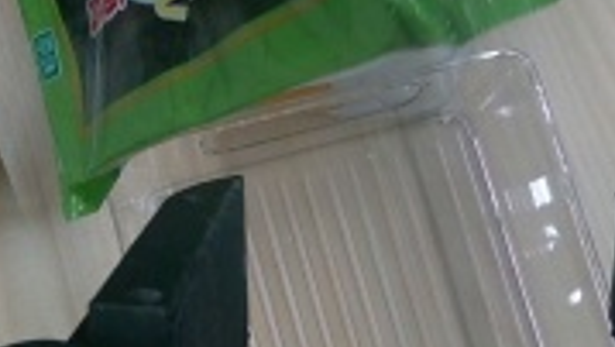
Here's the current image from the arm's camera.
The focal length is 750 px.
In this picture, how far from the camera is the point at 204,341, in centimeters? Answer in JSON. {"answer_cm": 8.1}
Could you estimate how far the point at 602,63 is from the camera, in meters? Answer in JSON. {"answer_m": 0.348}
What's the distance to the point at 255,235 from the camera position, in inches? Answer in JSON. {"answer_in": 12.8}
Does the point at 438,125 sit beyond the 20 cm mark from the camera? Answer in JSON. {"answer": true}
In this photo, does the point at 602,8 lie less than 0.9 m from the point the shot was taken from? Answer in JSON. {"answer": true}
